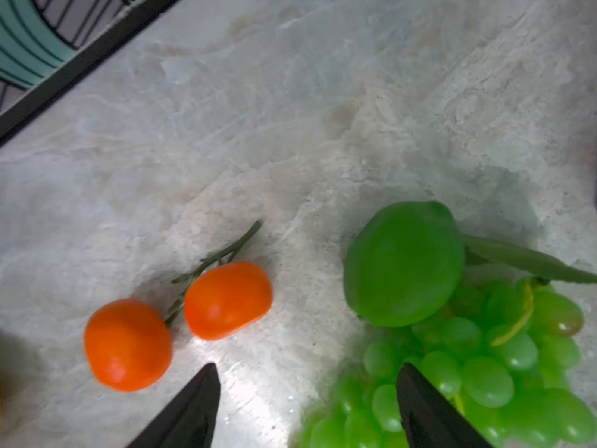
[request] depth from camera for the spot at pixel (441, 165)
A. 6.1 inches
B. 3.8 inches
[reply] A
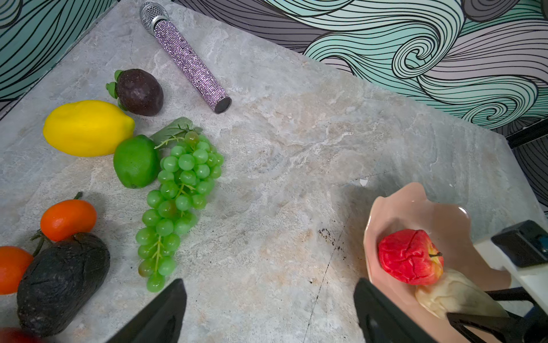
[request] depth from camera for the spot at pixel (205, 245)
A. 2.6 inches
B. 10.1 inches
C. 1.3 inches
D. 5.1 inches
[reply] B
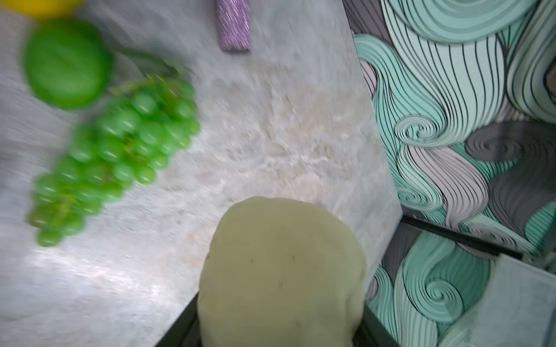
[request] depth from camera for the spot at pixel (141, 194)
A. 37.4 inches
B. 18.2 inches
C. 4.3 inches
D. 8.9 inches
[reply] D
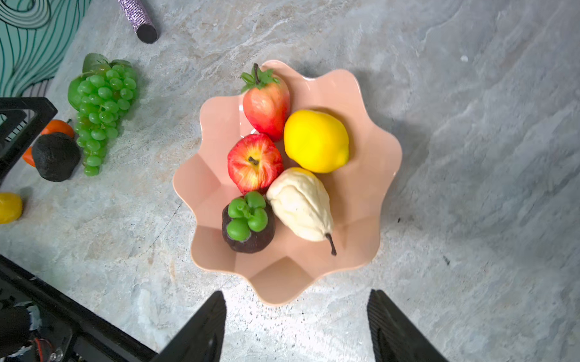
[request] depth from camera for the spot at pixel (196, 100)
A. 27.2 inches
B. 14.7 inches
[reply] B
